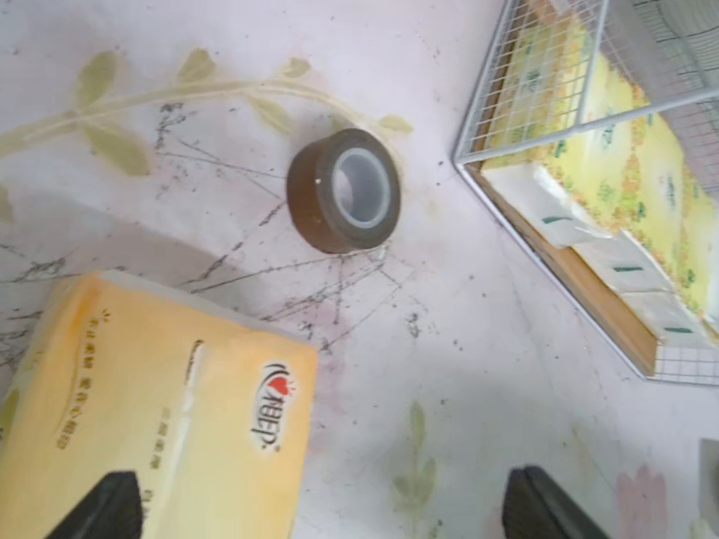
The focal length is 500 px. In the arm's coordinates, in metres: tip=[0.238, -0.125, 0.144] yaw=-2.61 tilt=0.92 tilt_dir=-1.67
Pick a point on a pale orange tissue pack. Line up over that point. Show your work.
Pale orange tissue pack: at (161, 388)
Spot straight below the gripper: (168, 436)
Offset right in the picture ≈ -0.003 m
Offset up in the picture ≈ 0.013 m
Picture right, in the arm's axes = (cos(yaw), sin(yaw)) = (cos(-2.61), sin(-2.61)) = (-0.862, -0.507)
Picture up, in the arm's axes = (-sin(yaw), cos(yaw)) = (0.507, -0.862)
Move = offset right × picture right + offset up × picture up = -0.003 × (-0.862, -0.507) + 0.013 × (0.507, -0.862) = (0.009, -0.010) m
Target = tip + move = (0.238, -0.125) + (0.009, -0.010) = (0.247, -0.135) m
Distance to move = √(0.009² + (-0.010)²) = 0.013 m
Lined up already (within 0.02 m)? 0.013 < 0.02, so yes
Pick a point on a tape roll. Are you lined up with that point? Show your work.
Tape roll: at (344, 189)
Spot straight below the gripper: (168, 436)
Offset right in the picture ≈ 0.088 m
Offset up in the picture ≈ 0.093 m
Picture right, in the arm's axes = (cos(yaw), sin(yaw)) = (cos(-2.61), sin(-2.61)) = (-0.862, -0.507)
Picture up, in the arm's axes = (-sin(yaw), cos(yaw)) = (0.507, -0.862)
Move = offset right × picture right + offset up × picture up = 0.088 × (-0.862, -0.507) + 0.093 × (0.507, -0.862) = (-0.029, -0.125) m
Target = tip + move = (0.238, -0.125) + (-0.029, -0.125) = (0.209, -0.250) m
Distance to move = √((-0.029)² + (-0.125)²) = 0.128 m
Lined up (within 0.02 m)? 0.128 ≥ 0.02, so no
